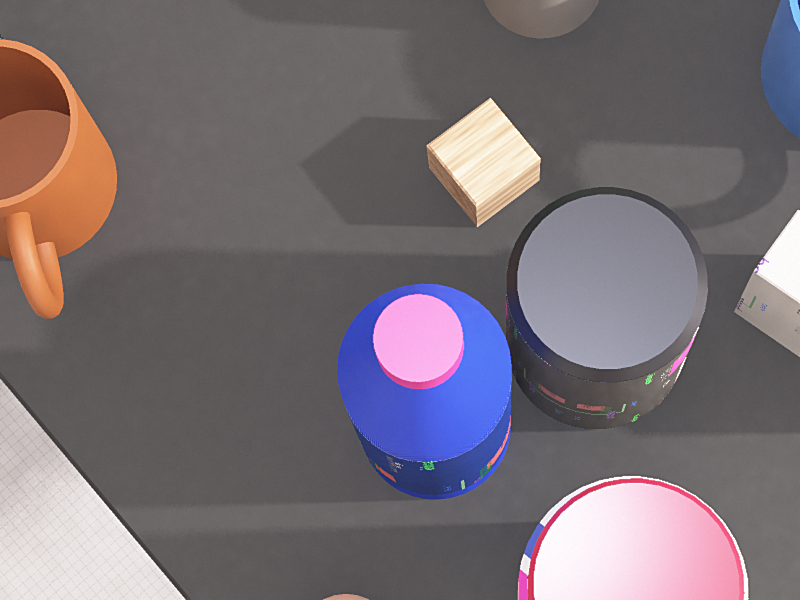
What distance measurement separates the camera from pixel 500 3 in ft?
2.861

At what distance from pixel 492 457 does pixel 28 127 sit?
253 millimetres

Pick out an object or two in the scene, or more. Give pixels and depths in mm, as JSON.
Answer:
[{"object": "cube", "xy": [483, 162], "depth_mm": 847}, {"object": "mug", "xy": [31, 156], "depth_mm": 888}]

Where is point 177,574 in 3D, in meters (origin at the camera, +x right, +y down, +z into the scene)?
(-0.092, 0.113, 0.848)

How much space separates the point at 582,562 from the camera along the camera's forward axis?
70.1cm

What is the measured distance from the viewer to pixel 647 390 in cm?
78.6

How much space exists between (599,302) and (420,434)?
0.278 feet

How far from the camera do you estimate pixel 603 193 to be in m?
0.762

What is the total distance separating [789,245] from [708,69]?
4.81 inches

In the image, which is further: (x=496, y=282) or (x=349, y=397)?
(x=496, y=282)

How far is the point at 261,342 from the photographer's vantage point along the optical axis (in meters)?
0.868

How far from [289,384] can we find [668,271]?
0.614 ft

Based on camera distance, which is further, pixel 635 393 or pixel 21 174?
pixel 21 174

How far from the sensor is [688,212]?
872 mm

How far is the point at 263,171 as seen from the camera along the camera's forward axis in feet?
2.906

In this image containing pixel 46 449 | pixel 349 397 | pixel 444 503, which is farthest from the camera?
pixel 46 449

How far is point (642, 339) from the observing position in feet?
2.456

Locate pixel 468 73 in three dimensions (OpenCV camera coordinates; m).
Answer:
(0.030, -0.098, 0.891)
